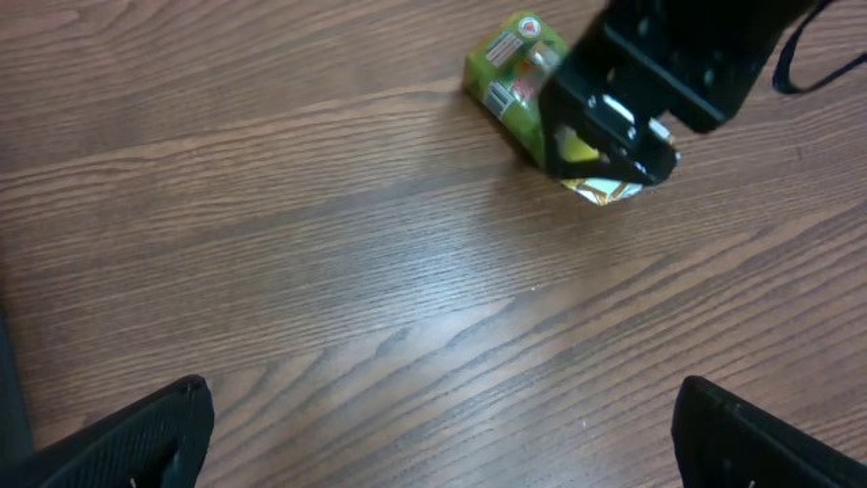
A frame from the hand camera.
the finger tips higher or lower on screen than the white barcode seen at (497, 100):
Lower.
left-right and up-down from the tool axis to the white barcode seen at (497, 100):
4 cm right, 3 cm up.
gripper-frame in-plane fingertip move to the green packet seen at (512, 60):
5 cm right, 6 cm up.
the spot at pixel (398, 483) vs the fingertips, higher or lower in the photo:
Lower.
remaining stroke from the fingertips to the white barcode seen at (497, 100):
23 cm.
